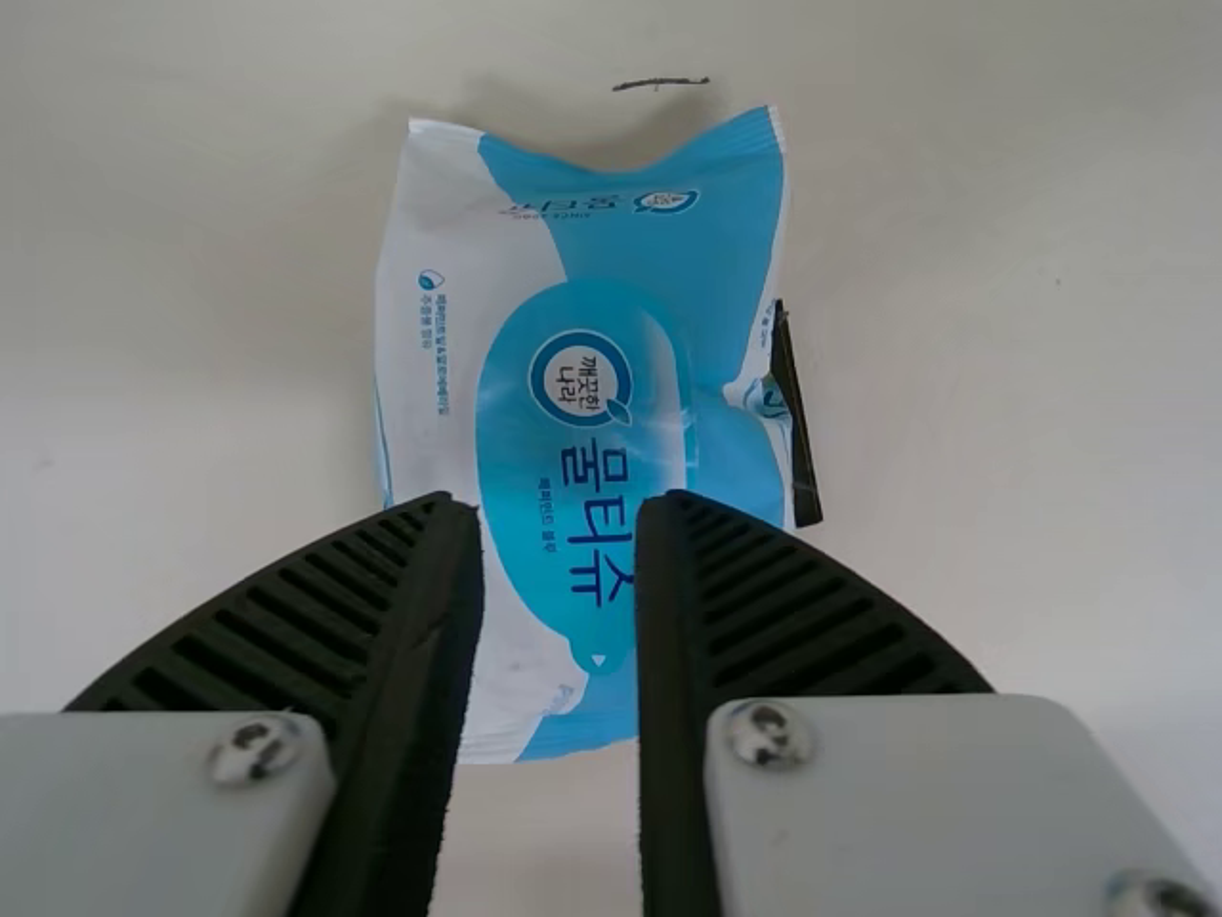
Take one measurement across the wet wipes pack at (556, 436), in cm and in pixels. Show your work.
True size ≈ 8.2 cm
Edges: (377, 441), (793, 431)
Apparent size = √((793 - 377)² + (441 - 431)²) = 416 px
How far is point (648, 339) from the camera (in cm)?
13.2
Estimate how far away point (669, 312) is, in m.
0.134
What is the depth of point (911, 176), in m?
0.179
